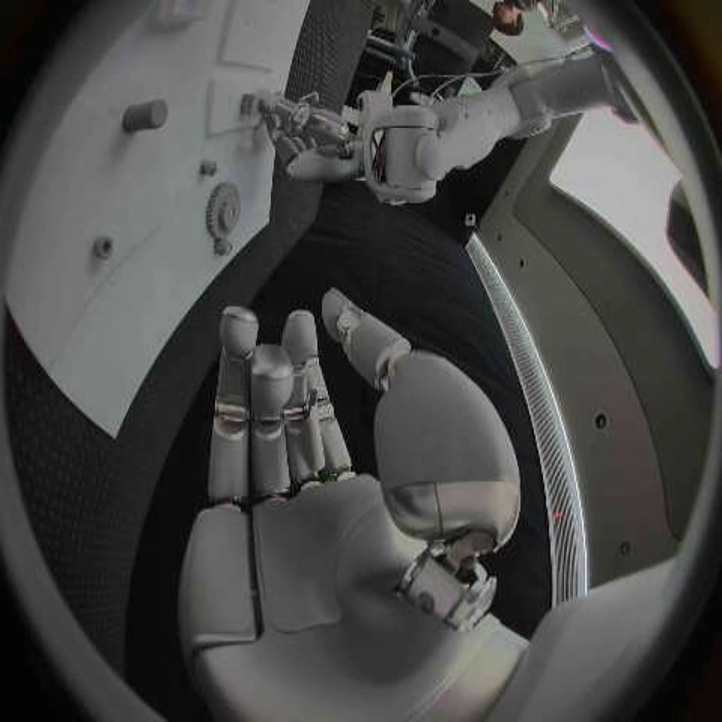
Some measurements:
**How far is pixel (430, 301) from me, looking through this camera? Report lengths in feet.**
~3.9 feet

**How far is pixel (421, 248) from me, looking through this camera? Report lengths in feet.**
~5.0 feet

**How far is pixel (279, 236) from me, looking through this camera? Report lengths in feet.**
~1.4 feet

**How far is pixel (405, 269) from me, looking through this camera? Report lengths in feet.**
~4.2 feet

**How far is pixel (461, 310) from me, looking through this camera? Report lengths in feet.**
~4.0 feet

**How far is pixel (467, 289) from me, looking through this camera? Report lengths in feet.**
~4.6 feet

